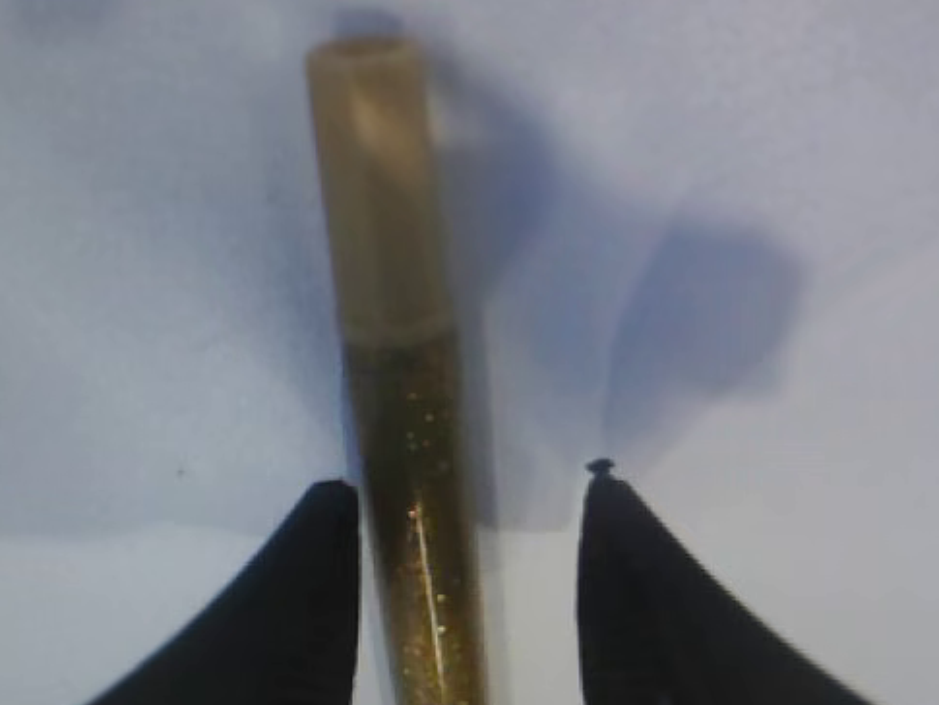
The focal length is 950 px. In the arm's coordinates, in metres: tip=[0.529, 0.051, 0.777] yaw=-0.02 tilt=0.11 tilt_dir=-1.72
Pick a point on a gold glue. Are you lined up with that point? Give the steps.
Gold glue: pixel (399, 450)
Where the gripper would land: (471, 550)
Error right in the picture ≈ -0.009 m
Error up in the picture ≈ 0.016 m
Picture right, in the arm's axes = (cos(yaw), sin(yaw)) = (cos(-0.02), sin(-0.02)) = (1.000, -0.020)
Picture up, in the arm's axes = (-sin(yaw), cos(yaw)) = (0.020, 1.000)
Move = error right · picture right + error up · picture up = -0.009 · (1.000, -0.020) + 0.016 · (0.020, 1.000) = (-0.009, 0.016) m
Target = tip + move = (0.529, 0.051) + (-0.009, 0.016) = (0.520, 0.067) m
Length of the move = √((-0.009)² + 0.016²) = 0.018 m
Lined up (within 0.02 m)? 0.018 < 0.02, so yes
